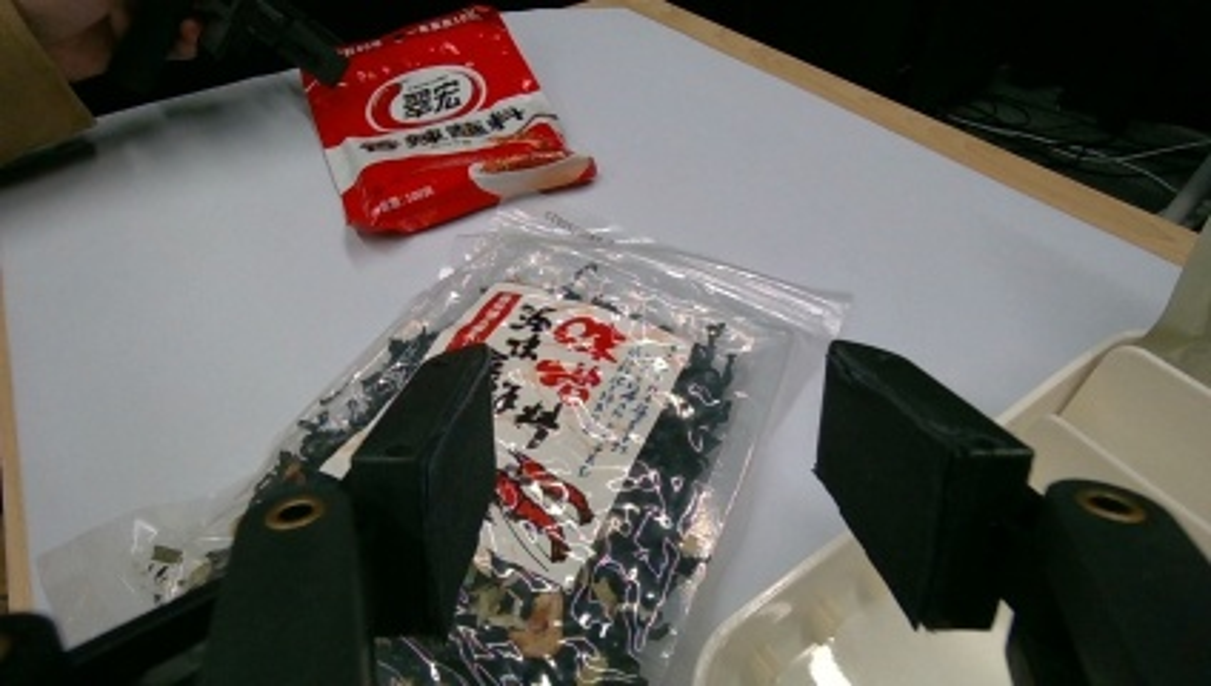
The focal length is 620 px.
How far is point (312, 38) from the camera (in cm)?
40.6
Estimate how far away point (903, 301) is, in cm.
30.9
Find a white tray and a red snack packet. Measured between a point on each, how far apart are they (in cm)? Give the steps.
White tray: at (1112, 421), depth ~ 21.2 cm
Red snack packet: at (438, 132), depth ~ 41.7 cm
Difference across the image ~ 33.3 cm
Depth difference = 41.7 - 21.2 = 20.5 cm
Total distance = sqrt(difference across the image**2 + depth difference**2) = sqrt(33.3**2 + 20.5**2) = 39.1 cm
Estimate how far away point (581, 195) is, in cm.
37.5
